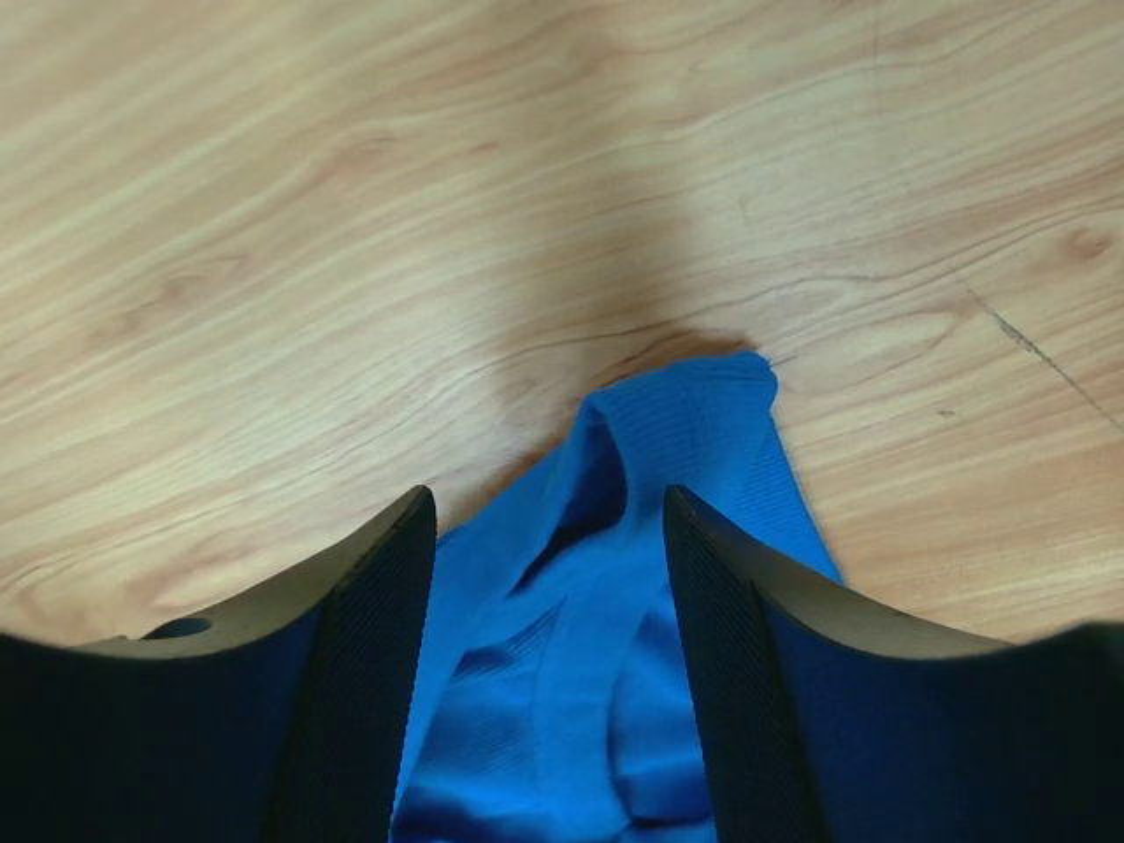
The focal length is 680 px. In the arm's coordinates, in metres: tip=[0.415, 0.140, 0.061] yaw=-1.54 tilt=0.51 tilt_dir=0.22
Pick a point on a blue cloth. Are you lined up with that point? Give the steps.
Blue cloth: pixel (552, 729)
Going straight down, the gripper lands at: (562, 457)
Gap right in the picture ≈ -0.003 m
Gap up in the picture ≈ -0.097 m
Picture right, in the arm's axes = (cos(yaw), sin(yaw)) = (cos(-1.54), sin(-1.54)) = (0.031, -1.000)
Picture up, in the arm's axes = (-sin(yaw), cos(yaw)) = (1.000, 0.031)
Move = gap right · picture right + gap up · picture up = -0.003 · (0.031, -1.000) + (-0.097) · (1.000, 0.031) = (-0.097, 0.000) m
Goal = tip + move = (0.415, 0.140) + (-0.097, 0.000) = (0.318, 0.140) m
Length of the move = √((-0.097)² + 0.000²) = 0.097 m
Lined up (within 0.02 m)? 0.097 ≥ 0.02, so no
